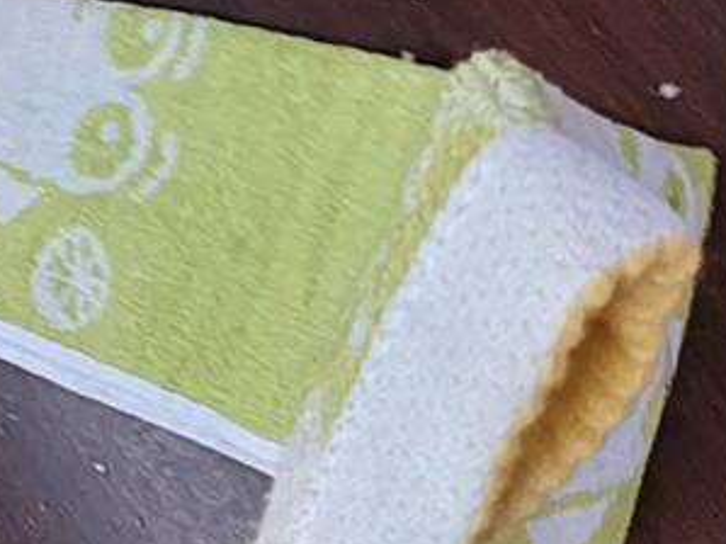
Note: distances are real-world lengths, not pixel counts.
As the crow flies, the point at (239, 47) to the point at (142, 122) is 40 millimetres.
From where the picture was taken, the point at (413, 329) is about 73 millimetres away.
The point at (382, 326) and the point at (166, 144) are 192 millimetres apart.
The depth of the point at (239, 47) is 246 millimetres.
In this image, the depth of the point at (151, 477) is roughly 254 millimetres.
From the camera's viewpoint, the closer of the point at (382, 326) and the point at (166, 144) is the point at (382, 326).
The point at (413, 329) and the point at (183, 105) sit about 195 millimetres from each other.
